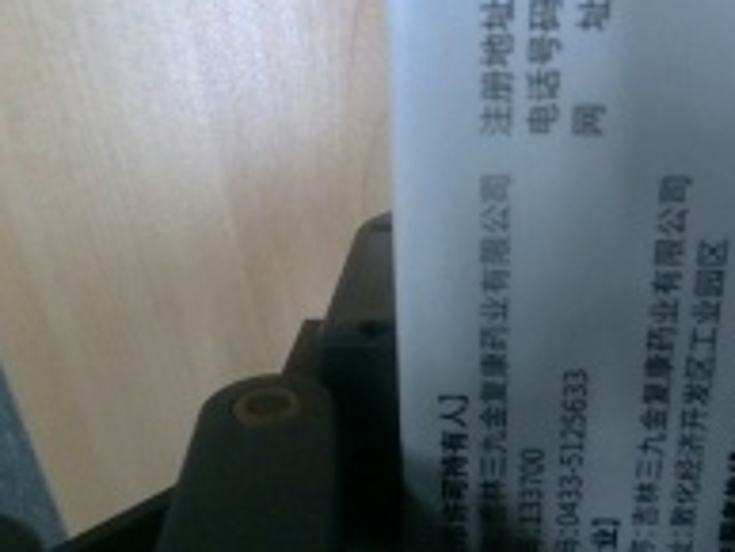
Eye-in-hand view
From the camera's viewpoint, the farther of pixel column 329, row 527 and pixel column 13, row 173 is pixel column 13, row 173.
The camera's distance to pixel column 146, row 66 is greater than its distance to the narrow white cardboard box at column 618, row 165 by 152 millimetres.
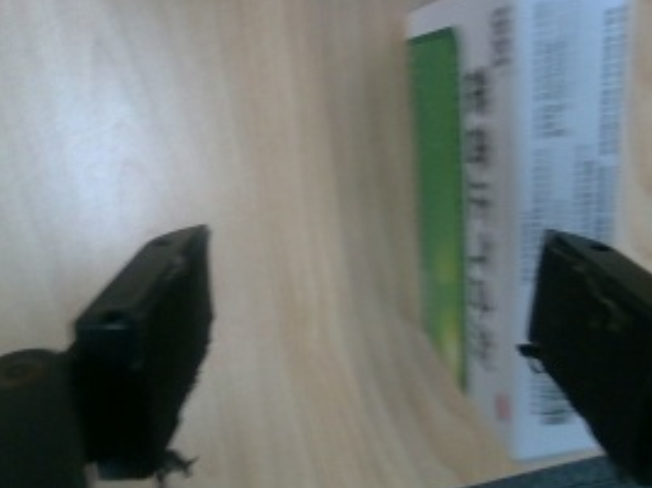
From the camera's viewpoint, the farther of the carton at column 533, row 191 and pixel column 369, row 225 is pixel column 369, row 225.
The camera's distance to pixel column 379, row 132 is greater than its distance to pixel column 186, row 286 by 133 millimetres.
